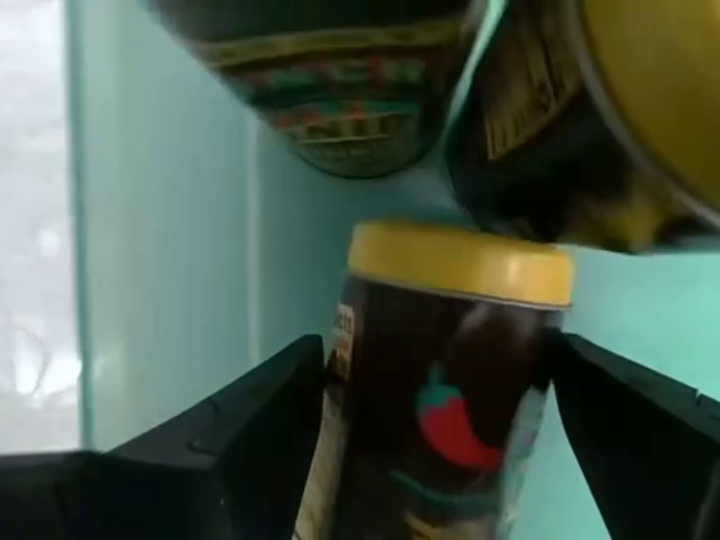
<question>How much distance separates the camera from the yellow lid at (461,263) in mm?</question>
<answer>81</answer>
<question>Could you estimate how far the point at (434,275) is from the camera in mm?</question>
<answer>82</answer>
<question>Work out how far the point at (68,240) is from the camera's viewpoint. Answer in mm.</question>
<answer>143</answer>
<question>Which one is closer up, the point at (561,488) or the point at (413,365)?</question>
<answer>point at (413,365)</answer>
<question>The point at (213,236) — depth in mm?</question>
<answer>140</answer>
<question>please estimate depth for the point at (120,450)
Answer in mm.</question>
<answer>63</answer>
<question>Looking at this photo, what's the depth of the point at (293,423) in mm?</question>
<answer>84</answer>
